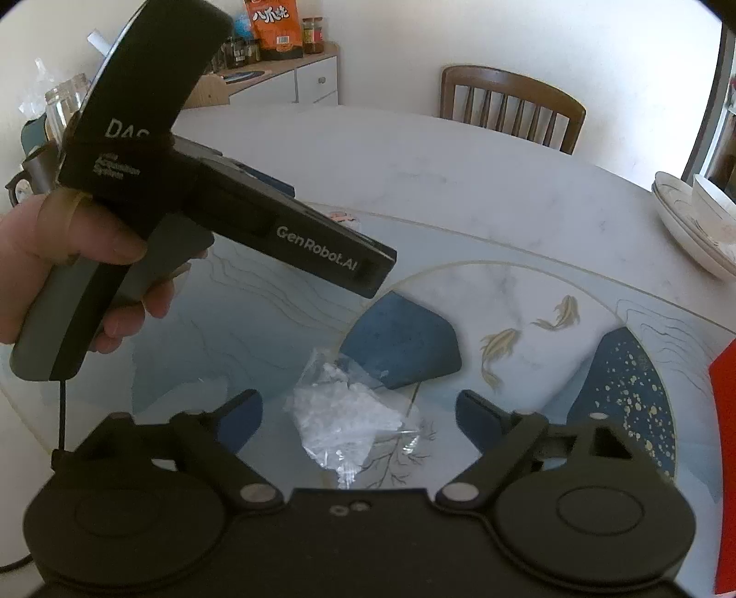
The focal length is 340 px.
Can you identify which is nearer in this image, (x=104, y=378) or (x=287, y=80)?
(x=104, y=378)

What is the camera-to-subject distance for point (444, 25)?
75.1cm

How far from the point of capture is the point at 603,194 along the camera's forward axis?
35.0 centimetres

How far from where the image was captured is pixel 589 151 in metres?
0.874

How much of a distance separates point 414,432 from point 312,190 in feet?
0.820

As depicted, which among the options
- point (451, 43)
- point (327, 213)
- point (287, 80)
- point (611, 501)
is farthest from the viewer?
point (451, 43)

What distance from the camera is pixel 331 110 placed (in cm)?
49.1

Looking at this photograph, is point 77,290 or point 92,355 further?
point 92,355

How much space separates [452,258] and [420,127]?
29.0 centimetres

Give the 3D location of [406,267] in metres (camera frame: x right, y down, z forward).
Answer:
(0.034, -0.035, 0.251)

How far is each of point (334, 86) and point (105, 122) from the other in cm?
116.4

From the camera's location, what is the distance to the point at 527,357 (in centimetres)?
20.1

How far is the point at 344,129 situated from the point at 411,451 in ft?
1.398

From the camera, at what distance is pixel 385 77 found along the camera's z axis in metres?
0.956

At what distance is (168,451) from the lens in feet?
0.223

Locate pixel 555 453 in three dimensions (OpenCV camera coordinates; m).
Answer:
(0.048, 0.034, 0.070)

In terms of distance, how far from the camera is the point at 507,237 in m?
0.278

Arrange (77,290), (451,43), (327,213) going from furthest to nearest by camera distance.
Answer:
(451,43) → (327,213) → (77,290)

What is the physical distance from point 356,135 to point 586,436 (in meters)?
0.444

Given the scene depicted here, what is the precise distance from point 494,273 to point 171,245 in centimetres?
21.9

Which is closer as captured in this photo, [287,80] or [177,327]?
[177,327]

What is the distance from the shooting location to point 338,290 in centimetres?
23.6

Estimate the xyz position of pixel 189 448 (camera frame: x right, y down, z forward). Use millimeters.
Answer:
(-38, 30, 65)
